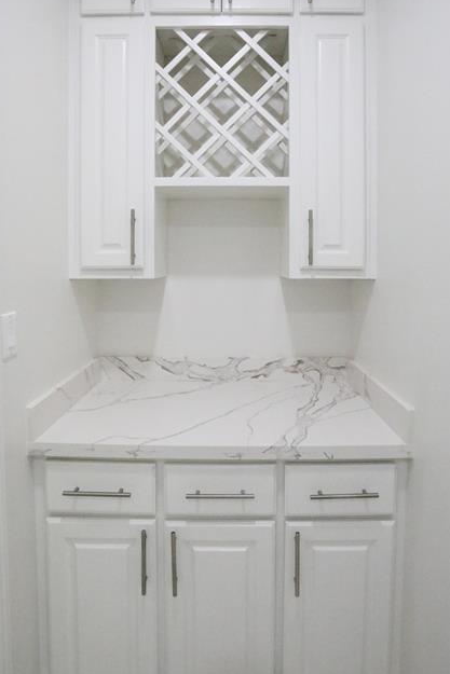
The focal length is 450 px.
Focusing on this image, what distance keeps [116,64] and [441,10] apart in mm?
1029

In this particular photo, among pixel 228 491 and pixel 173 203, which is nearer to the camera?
pixel 228 491

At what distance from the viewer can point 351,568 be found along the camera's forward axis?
133 cm

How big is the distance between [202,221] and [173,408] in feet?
2.58

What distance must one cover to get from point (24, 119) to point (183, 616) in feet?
4.87

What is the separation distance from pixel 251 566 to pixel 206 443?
0.39m

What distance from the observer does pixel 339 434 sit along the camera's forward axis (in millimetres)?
1363

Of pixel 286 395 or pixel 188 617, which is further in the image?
pixel 286 395

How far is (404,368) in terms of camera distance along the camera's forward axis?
1335 millimetres

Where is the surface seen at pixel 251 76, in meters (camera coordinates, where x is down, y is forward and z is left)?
(-1.06, 1.76, -0.11)

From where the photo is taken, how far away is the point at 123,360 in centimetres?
192

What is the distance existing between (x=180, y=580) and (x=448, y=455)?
83cm

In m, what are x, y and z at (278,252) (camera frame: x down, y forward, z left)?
(-0.36, 1.88, -0.23)

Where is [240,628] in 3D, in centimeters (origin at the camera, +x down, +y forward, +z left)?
(85, 135, -4)

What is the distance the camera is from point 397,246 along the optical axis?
138 centimetres

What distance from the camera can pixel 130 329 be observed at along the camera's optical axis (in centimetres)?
193

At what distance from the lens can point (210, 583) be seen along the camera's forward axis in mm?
1339

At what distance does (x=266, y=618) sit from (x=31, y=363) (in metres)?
1.01

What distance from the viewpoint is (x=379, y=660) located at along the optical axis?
136 cm

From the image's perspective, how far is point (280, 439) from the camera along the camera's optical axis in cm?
132

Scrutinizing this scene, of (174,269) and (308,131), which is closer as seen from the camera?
(308,131)

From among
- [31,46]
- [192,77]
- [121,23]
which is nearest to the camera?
[31,46]

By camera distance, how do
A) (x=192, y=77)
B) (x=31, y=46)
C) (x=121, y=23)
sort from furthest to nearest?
(x=192, y=77), (x=121, y=23), (x=31, y=46)
